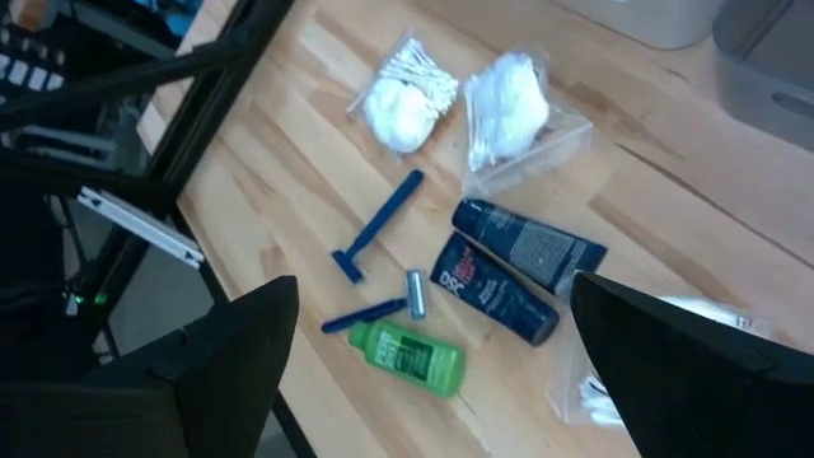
Prompt: Which way and how far, horizontally and vertically, to line the fingers up with the green bottle?
(a) 7 millimeters to the left, 143 millimeters down
(b) 7 millimeters to the left, 143 millimeters up
Response: a

Prompt: The small dark tube at [471, 275]: how far in front of the fingers, along the direction the hand points?
(a) 183 millimeters
(b) 300 millimeters
Response: a

Prompt: Forward gap along the approach axis between gripper tips and the green bottle?
(a) 100 millimeters
(b) 161 millimeters
Response: b

Prompt: lateral offset of the small dark tube at [471, 275] from the gripper fingers?
(a) 38 millimeters to the left
(b) 38 millimeters to the right
Response: b

